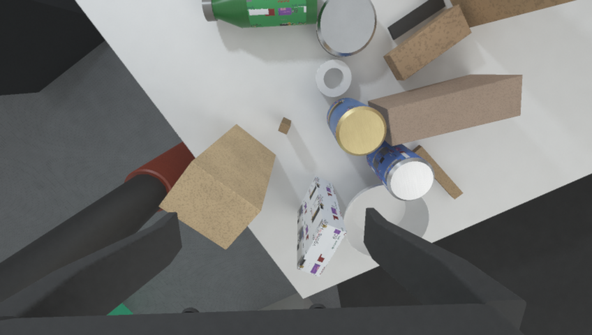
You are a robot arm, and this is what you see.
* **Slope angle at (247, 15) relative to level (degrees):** 35 degrees
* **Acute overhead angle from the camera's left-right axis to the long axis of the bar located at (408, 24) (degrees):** 33 degrees
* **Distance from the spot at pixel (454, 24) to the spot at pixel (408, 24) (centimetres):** 6.2 centimeters
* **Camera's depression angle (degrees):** 69 degrees
